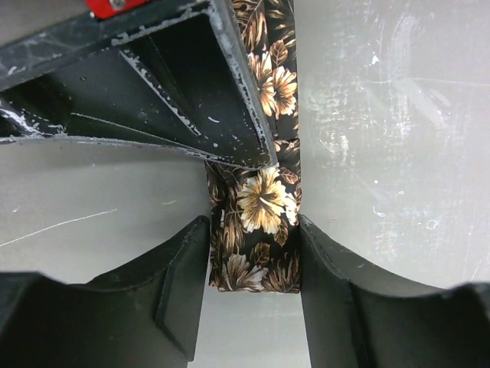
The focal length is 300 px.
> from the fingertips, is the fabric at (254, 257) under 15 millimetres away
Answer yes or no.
no
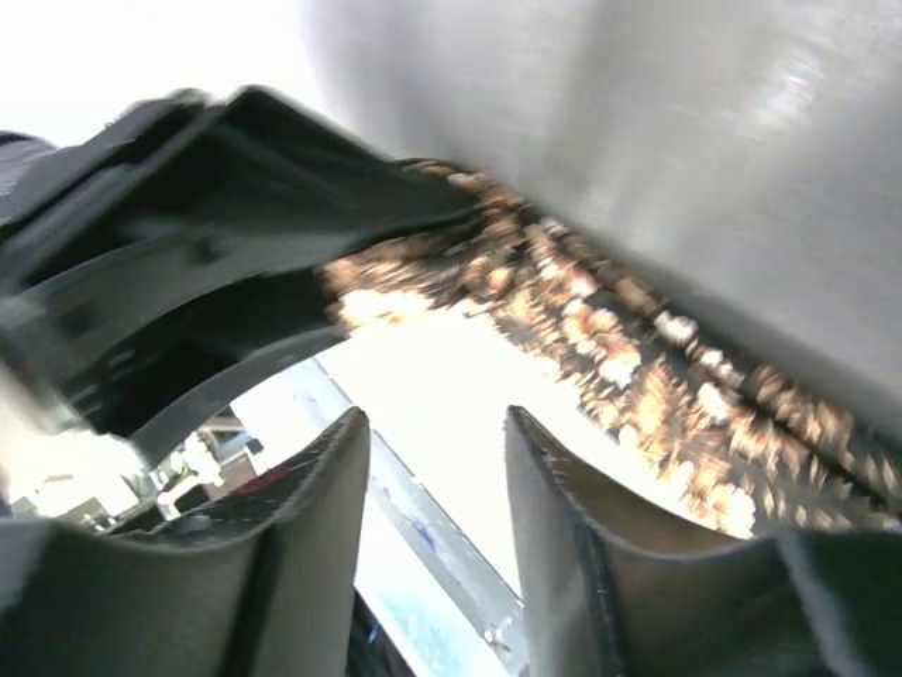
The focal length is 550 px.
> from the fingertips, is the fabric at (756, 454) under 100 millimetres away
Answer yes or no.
yes
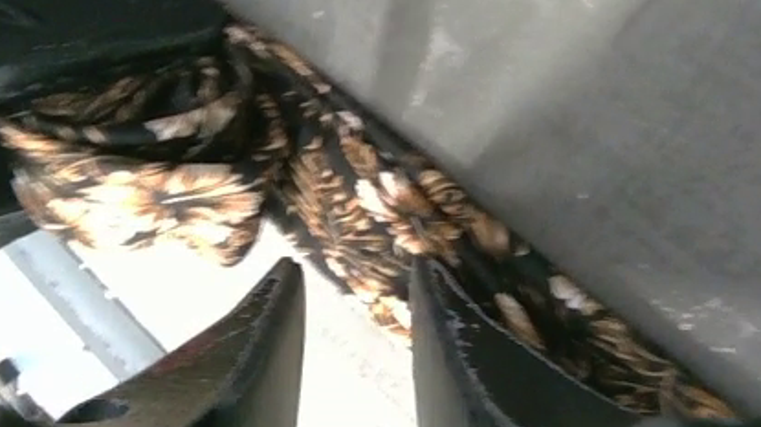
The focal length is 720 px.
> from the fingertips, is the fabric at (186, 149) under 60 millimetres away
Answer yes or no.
yes
